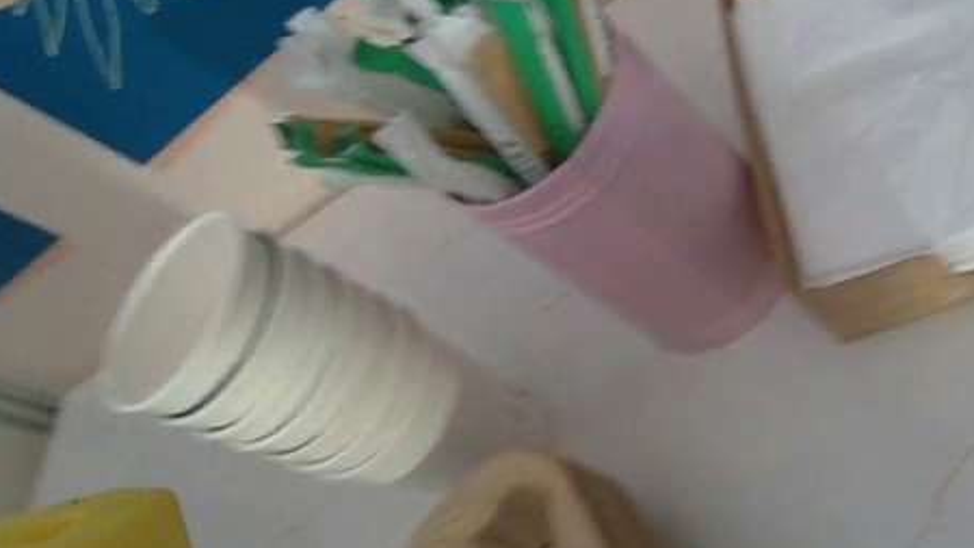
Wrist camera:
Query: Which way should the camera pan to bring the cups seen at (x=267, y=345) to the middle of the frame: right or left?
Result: left
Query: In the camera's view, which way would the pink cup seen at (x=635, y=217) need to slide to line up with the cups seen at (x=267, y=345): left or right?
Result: left
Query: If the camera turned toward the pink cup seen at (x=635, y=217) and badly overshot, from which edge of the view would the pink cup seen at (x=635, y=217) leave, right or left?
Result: left
